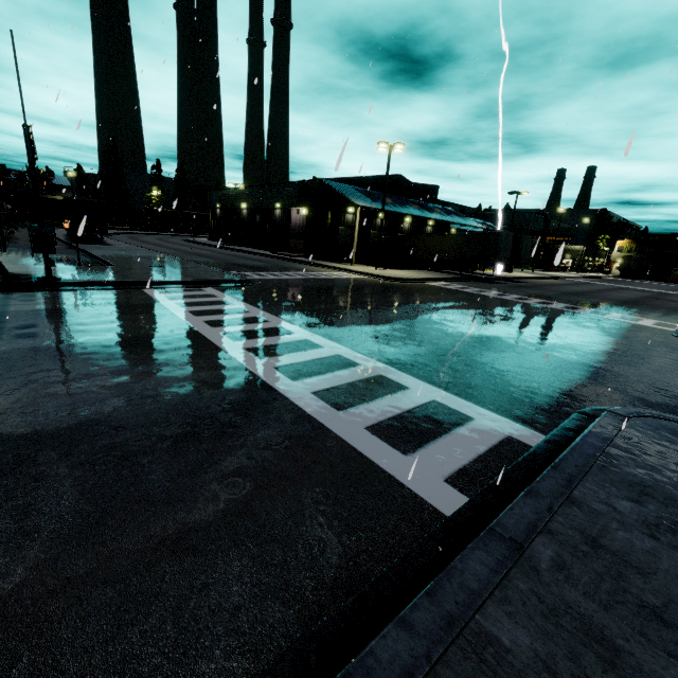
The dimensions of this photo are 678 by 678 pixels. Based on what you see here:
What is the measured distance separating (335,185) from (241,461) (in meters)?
33.9

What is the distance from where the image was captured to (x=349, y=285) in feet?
68.3

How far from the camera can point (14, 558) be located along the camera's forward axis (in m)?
2.81

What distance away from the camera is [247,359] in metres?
7.54

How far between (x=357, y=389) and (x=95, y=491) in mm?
4227

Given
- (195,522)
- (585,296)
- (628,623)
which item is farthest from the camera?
(585,296)

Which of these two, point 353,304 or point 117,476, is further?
point 353,304

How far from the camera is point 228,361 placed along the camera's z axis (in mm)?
7320

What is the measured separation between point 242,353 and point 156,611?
5702 mm

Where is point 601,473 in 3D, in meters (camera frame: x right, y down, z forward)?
(3.27, 1.67, 4.22)

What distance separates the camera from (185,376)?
6.43 m

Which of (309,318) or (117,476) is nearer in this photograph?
(117,476)

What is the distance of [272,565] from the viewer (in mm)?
2955

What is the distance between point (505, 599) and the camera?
2578 mm

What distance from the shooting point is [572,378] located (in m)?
8.23

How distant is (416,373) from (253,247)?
43.2 metres

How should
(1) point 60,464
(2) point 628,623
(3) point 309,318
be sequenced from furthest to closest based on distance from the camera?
1. (3) point 309,318
2. (1) point 60,464
3. (2) point 628,623

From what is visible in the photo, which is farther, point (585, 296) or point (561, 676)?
point (585, 296)

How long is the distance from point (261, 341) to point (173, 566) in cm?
628

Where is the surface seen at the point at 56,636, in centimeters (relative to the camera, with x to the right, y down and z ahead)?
(-193, 204, 232)

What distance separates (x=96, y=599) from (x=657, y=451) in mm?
6763

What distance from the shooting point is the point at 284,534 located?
3266mm

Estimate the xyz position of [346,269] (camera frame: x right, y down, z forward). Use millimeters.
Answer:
(675, -5891, 28781)
